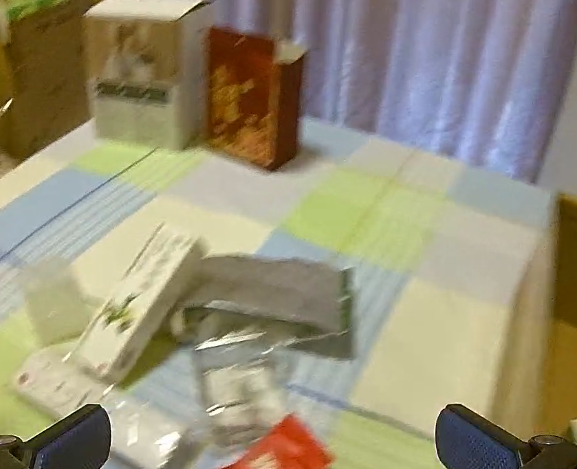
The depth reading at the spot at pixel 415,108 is 57.9 inches.
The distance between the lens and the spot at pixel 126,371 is 13.4 inches.
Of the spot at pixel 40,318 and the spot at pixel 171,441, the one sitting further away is the spot at pixel 40,318.
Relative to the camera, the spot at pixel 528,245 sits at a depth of 20.9 inches.
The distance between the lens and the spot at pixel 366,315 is 16.7 inches.
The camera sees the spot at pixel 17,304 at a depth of 15.5 inches.
